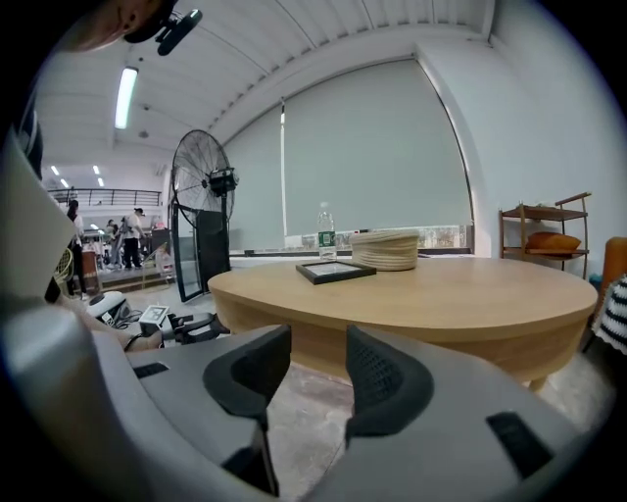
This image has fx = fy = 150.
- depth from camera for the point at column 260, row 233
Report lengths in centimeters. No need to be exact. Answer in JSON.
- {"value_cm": 191}
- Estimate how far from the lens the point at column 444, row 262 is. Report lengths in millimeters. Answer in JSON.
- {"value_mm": 414}
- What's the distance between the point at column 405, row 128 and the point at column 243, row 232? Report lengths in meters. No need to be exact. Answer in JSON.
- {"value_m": 2.36}
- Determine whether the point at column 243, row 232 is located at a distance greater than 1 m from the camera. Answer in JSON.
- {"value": true}
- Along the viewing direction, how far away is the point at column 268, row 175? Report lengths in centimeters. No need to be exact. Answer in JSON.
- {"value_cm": 177}
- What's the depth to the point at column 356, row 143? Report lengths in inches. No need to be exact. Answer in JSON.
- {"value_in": 49}
